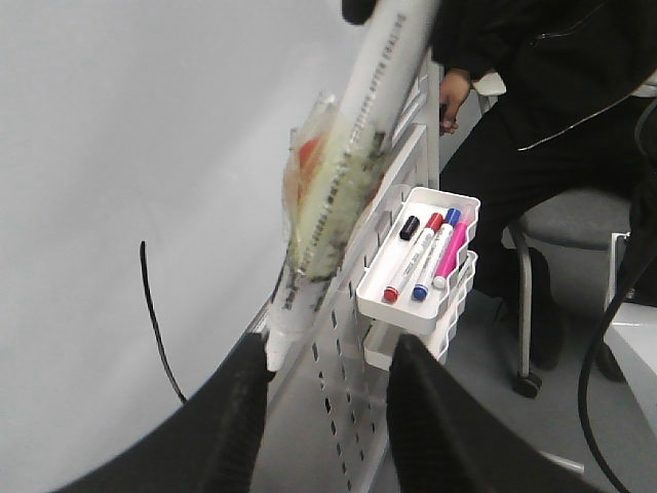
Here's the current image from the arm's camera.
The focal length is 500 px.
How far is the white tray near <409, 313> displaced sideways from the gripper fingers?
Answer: 8.4 cm to the right
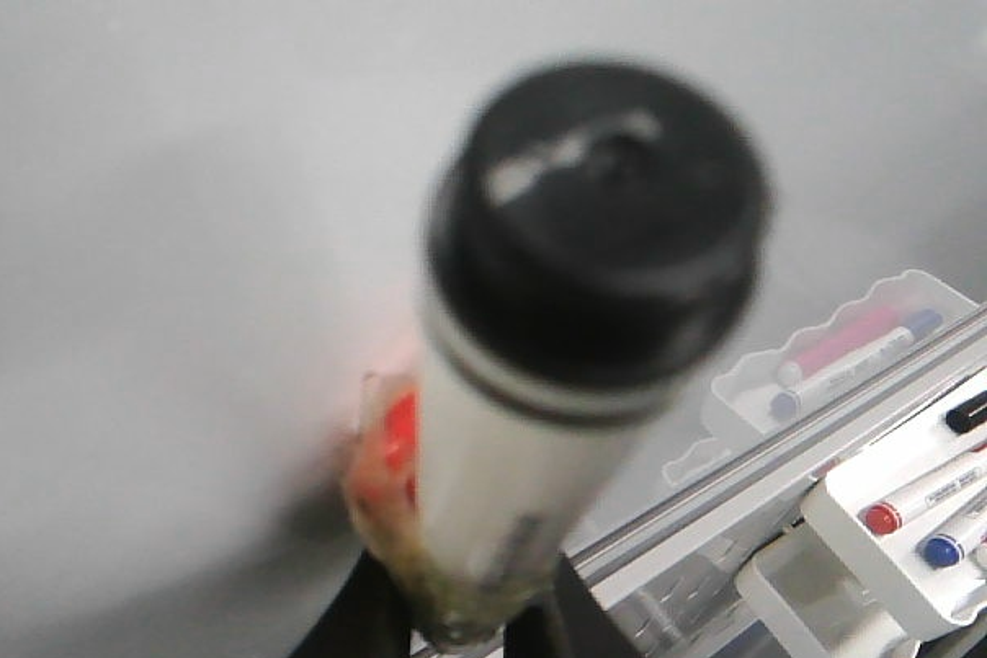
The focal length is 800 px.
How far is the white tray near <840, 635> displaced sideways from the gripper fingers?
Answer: 21.7 cm to the right
